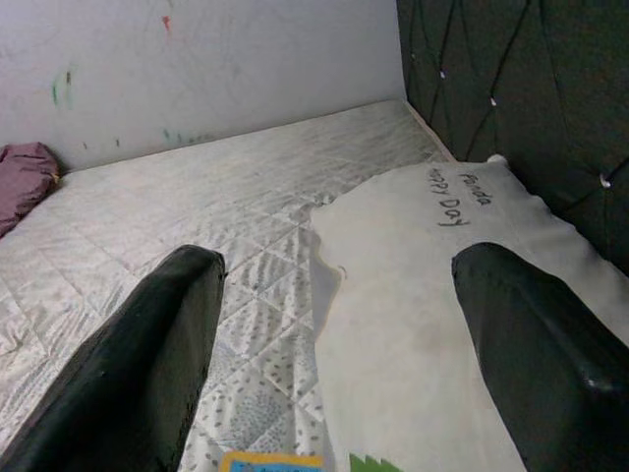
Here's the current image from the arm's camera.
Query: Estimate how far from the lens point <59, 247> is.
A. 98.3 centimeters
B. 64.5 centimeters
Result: A
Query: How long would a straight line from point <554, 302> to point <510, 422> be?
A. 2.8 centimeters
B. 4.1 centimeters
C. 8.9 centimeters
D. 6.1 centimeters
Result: A
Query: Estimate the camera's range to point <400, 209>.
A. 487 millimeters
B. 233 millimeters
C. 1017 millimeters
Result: A
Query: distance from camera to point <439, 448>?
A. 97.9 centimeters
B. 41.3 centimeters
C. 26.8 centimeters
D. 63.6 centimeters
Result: C
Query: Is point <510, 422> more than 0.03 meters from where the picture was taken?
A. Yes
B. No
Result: A
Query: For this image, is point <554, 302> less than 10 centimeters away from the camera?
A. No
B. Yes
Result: B
